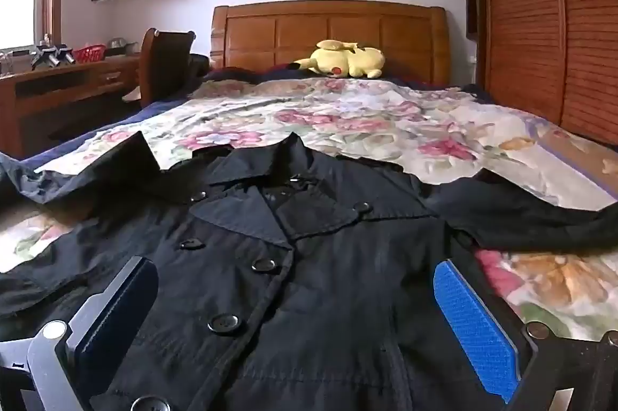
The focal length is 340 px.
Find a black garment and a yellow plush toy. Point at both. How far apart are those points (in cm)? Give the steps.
Black garment: at (341, 386), depth ≈ 16.0 cm
Yellow plush toy: at (335, 58), depth ≈ 157.3 cm
Gap across the image ≈ 67.0 cm
Depth gap = 157.3 − 16.0 = 141.3 cm
Straight-line distance = √(gap across the image² + depth gap²) = √(67.0² + 141.3²) = 156.4 cm
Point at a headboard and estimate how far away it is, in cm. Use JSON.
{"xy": [252, 37], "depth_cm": 178.9}
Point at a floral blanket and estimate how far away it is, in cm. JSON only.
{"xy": [543, 282], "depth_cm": 23.6}
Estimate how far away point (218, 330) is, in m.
0.204
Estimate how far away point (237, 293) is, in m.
0.250
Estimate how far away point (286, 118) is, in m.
0.984
